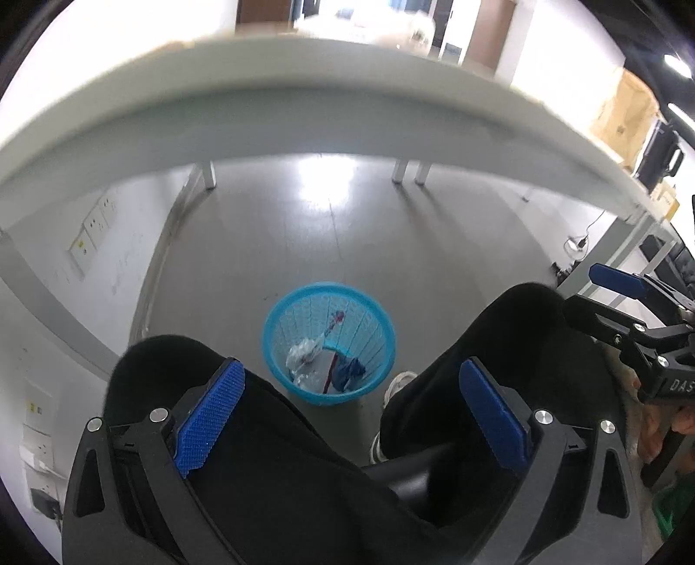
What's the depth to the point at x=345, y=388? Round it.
Maybe 25 in.
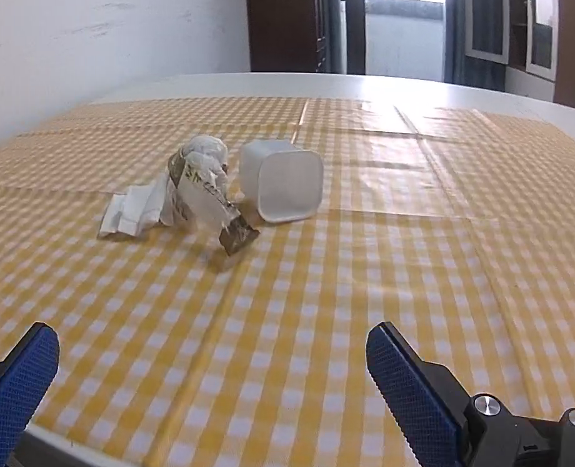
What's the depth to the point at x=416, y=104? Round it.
Maybe 31 in.
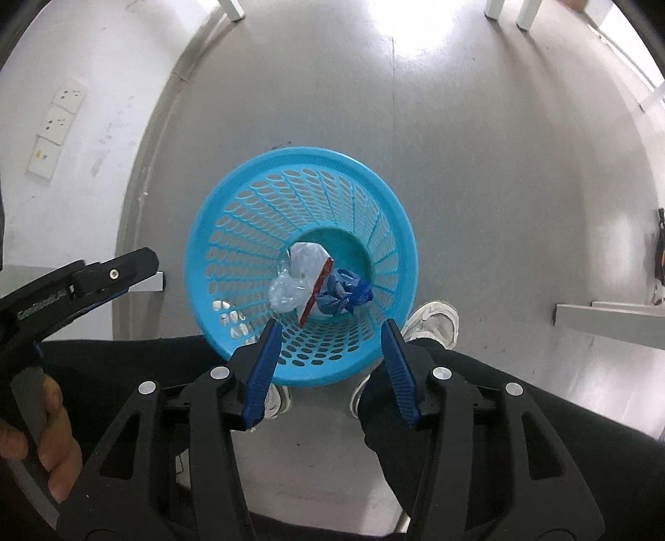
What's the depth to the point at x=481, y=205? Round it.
Maybe 18 in.
